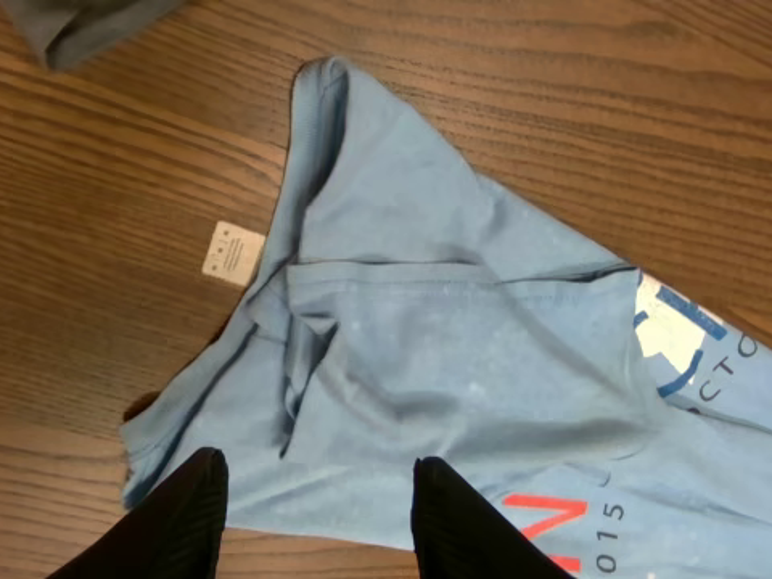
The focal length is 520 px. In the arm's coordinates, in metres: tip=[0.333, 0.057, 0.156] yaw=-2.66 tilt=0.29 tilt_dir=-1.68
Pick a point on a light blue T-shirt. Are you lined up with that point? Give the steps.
Light blue T-shirt: pixel (444, 332)
Spot straight below the gripper: (265, 288)
Error right in the image: about 0.093 m
Error up in the image: about -0.026 m
Image right, in the arm's axes = (cos(yaw), sin(yaw)) = (cos(-2.66), sin(-2.66)) = (-0.886, -0.463)
Image up, in the arm's axes = (-sin(yaw), cos(yaw)) = (0.463, -0.886)
Move = error right * image right + error up * image up = 0.093 * (-0.886, -0.463) + (-0.026) * (0.463, -0.886) = (-0.094, -0.020) m
New position = tip + move = (0.333, 0.057) + (-0.094, -0.020) = (0.239, 0.037) m
Distance to move = sqrt((-0.094)^2 + (-0.020)^2) = 0.096 m
Lined up (within 0.02 m)? 0.096 >= 0.02, so no
